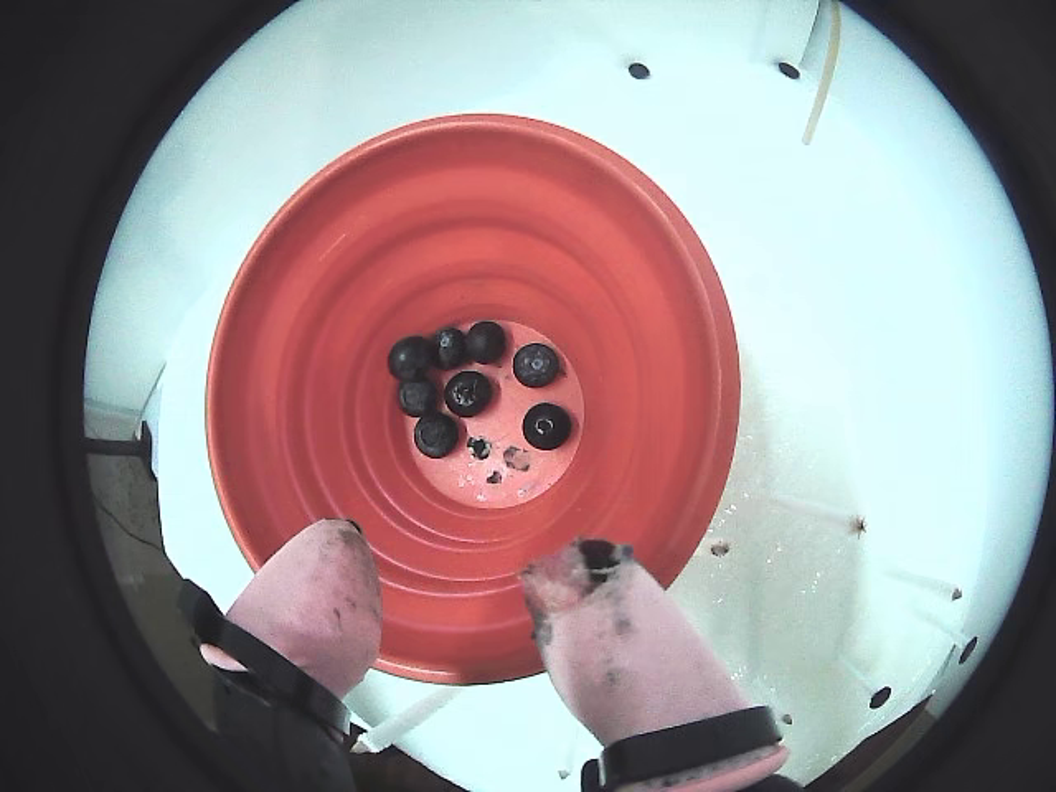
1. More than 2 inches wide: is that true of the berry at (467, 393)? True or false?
false
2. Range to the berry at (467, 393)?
Approximately 8.4 inches.
